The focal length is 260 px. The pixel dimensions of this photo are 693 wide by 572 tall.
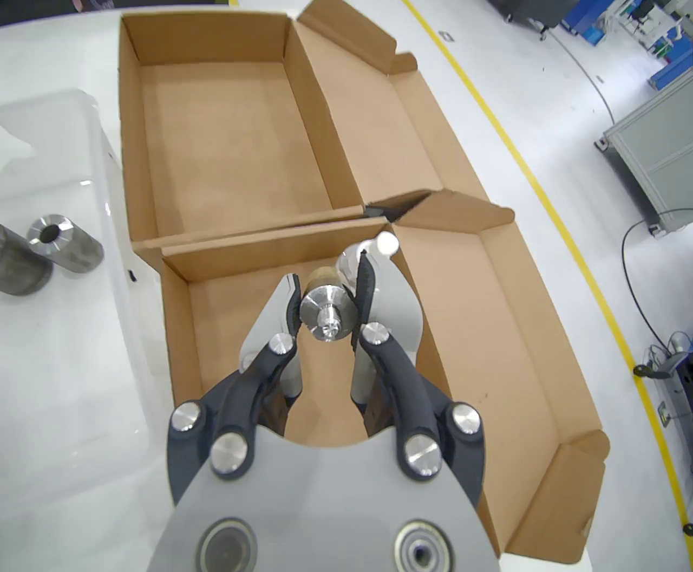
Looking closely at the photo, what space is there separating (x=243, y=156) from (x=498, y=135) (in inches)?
70.74

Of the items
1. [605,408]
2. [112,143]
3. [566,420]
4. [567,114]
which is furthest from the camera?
[567,114]

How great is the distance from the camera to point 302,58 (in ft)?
1.09

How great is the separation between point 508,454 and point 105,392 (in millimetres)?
394

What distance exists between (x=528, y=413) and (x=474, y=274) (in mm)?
181

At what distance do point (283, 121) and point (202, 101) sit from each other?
10.9cm

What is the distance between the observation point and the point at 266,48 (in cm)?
36.9

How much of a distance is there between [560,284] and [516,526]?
1.47m

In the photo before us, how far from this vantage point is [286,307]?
4.20 inches

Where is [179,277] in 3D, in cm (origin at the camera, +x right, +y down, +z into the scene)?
(-15.1, 0.1, 24.6)

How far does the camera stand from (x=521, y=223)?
4.349 feet

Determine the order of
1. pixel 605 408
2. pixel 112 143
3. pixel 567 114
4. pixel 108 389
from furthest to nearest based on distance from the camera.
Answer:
pixel 567 114, pixel 605 408, pixel 112 143, pixel 108 389

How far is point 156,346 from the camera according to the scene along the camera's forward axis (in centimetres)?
24.8

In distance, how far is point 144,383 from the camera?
0.16m

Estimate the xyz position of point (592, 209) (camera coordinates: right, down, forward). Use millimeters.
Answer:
(1733, -452, 1628)

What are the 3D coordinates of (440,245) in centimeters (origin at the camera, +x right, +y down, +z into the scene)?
(12.6, -3.8, 31.4)

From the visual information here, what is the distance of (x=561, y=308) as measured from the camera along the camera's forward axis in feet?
4.03

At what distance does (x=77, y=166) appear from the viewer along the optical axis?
259 millimetres

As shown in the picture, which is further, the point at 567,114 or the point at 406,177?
the point at 567,114

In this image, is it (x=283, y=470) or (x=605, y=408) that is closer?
(x=283, y=470)

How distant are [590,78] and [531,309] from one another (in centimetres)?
408.5

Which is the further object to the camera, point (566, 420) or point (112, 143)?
point (566, 420)

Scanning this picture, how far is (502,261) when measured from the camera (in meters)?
0.39
